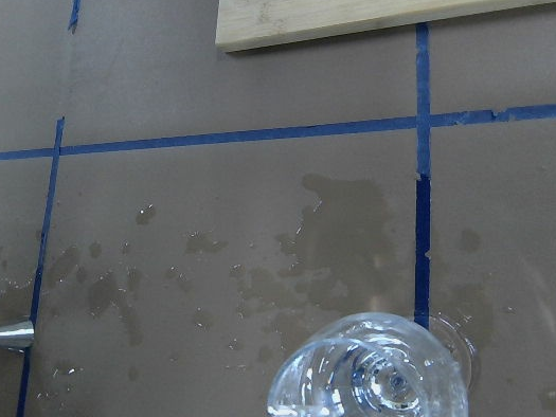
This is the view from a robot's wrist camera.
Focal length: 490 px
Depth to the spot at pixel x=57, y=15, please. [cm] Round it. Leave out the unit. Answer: 59
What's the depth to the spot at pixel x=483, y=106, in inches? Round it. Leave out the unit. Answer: 14
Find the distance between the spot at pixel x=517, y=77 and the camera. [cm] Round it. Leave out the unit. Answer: 36
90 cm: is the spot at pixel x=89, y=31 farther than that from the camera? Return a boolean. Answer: false
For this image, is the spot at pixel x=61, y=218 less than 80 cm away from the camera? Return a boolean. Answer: true
